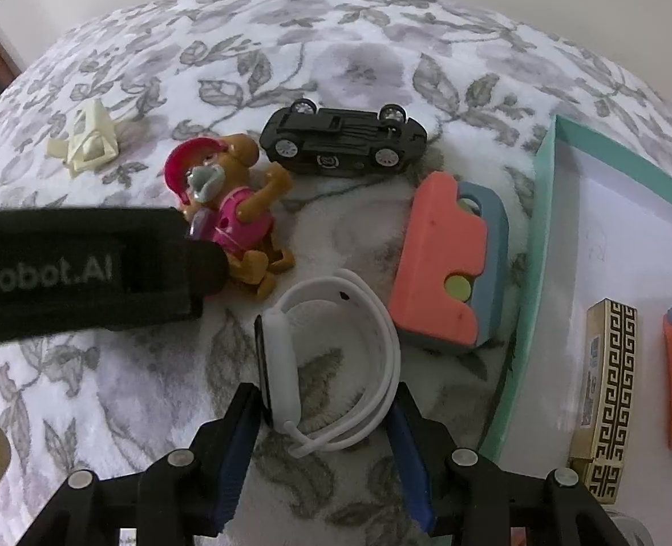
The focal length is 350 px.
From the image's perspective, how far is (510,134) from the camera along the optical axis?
17.0 centimetres

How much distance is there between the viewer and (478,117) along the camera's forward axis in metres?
0.177

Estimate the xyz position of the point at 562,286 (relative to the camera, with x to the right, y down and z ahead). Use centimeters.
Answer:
(9.8, 0.4, 13.0)

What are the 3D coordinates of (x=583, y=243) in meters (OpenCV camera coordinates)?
(0.118, -0.016, 0.137)

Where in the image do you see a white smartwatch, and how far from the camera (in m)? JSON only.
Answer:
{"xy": [331, 360], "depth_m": 0.129}

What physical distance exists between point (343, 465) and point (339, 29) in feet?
0.954

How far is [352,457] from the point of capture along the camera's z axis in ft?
0.371

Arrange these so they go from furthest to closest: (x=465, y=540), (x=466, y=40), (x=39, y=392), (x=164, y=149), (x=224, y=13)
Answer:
(x=224, y=13) → (x=466, y=40) → (x=164, y=149) → (x=39, y=392) → (x=465, y=540)

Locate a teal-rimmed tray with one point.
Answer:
[542, 194]

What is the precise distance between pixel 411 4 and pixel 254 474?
0.367 m

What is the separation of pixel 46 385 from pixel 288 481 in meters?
0.139

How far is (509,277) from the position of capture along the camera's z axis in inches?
5.37

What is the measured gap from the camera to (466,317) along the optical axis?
11.3 cm

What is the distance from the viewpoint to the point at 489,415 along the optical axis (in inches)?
4.52

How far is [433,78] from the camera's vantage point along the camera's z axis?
19.1 centimetres

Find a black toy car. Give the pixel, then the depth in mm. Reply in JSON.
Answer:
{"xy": [343, 140], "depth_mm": 146}

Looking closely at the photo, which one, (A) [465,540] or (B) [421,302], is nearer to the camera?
(A) [465,540]

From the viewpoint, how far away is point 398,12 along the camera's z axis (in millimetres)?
243

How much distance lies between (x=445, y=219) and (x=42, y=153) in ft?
1.081
